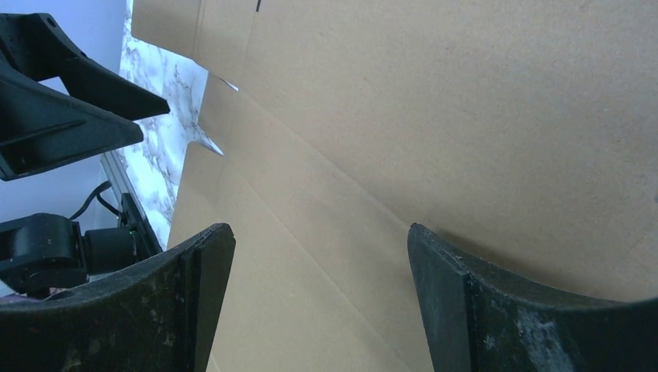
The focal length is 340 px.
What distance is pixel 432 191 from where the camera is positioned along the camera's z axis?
0.156 metres

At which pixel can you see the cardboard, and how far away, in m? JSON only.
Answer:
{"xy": [466, 116], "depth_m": 0.143}

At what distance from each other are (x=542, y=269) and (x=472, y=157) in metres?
0.050

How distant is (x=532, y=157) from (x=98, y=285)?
144 mm

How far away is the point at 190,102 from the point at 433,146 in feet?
0.933

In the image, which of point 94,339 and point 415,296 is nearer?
point 94,339

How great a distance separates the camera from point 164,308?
8.9 cm

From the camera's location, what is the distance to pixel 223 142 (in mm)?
299

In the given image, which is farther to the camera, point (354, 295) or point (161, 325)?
point (354, 295)

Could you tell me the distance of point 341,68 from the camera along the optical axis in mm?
194

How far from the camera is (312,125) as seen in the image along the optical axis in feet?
0.700

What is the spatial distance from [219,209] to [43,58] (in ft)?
0.629

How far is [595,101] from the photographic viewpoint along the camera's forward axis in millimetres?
112

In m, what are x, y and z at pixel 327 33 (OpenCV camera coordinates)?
(-0.002, -0.092, 0.201)

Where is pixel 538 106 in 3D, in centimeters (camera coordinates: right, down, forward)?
(7.7, -3.0, 12.4)

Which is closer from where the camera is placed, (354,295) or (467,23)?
(467,23)

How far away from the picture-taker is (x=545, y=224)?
0.123 metres

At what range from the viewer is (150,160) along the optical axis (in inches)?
17.96
